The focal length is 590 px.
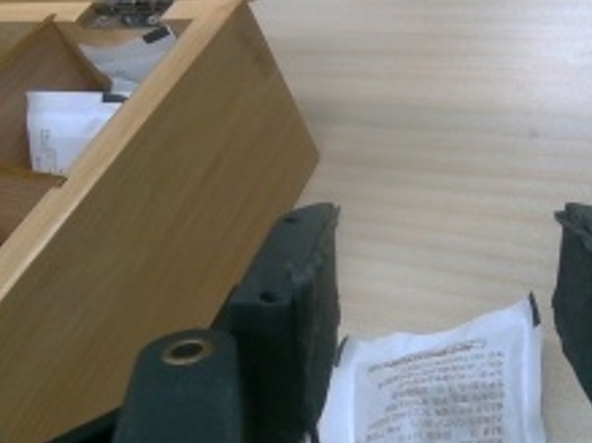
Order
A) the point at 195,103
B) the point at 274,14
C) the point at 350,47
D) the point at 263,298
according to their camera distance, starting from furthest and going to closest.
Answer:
the point at 274,14 → the point at 350,47 → the point at 195,103 → the point at 263,298

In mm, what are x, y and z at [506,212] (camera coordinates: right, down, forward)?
(72, -3, 193)

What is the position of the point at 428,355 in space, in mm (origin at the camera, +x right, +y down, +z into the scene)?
(37, 37, 160)

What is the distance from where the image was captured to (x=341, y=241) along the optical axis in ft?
0.694

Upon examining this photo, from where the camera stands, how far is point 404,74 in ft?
0.842

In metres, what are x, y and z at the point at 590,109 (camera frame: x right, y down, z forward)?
(0.111, -0.043, 0.207)

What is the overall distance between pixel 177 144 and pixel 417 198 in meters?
0.087

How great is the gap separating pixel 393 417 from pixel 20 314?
3.57 inches

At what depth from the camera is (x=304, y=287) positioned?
0.256 ft

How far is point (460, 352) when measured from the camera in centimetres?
15.3

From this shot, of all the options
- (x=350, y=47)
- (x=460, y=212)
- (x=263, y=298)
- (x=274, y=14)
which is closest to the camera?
(x=263, y=298)

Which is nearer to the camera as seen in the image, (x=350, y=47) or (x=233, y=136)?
(x=233, y=136)

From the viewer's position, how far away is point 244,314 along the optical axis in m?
0.074

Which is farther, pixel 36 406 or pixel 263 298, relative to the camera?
pixel 36 406

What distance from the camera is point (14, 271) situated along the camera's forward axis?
14.2 cm

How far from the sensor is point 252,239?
0.210 metres

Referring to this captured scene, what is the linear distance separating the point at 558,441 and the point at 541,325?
0.034 meters

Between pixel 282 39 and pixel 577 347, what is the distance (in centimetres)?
25.5

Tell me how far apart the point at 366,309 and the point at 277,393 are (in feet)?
0.387

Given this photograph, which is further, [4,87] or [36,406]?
[4,87]

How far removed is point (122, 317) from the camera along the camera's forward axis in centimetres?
16.7

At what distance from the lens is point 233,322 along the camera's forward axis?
7.5 centimetres

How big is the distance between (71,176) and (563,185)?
0.152m
